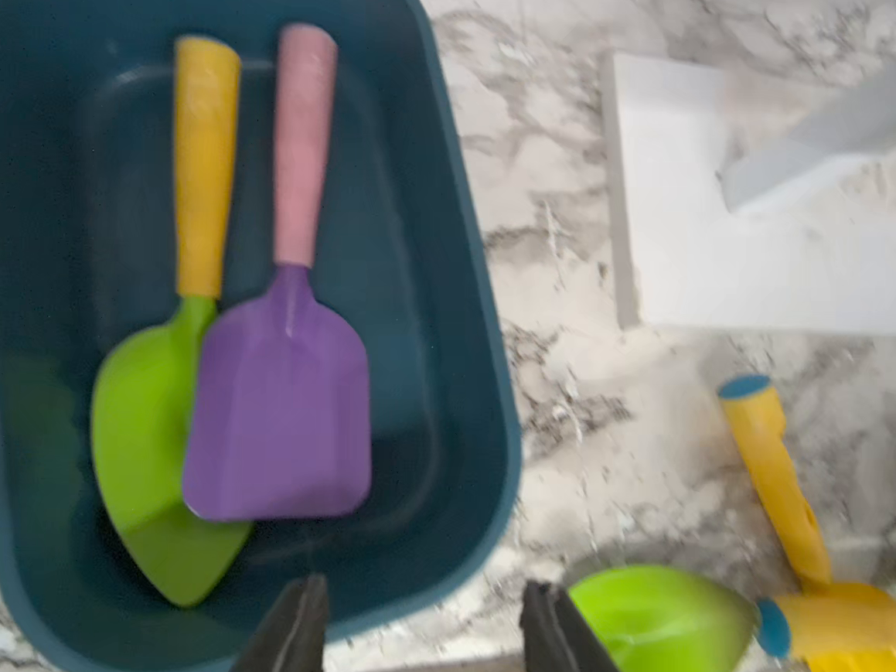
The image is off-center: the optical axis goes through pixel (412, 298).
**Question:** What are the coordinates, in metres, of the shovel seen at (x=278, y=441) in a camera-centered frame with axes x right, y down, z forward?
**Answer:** -0.055, 0.047, 0.202

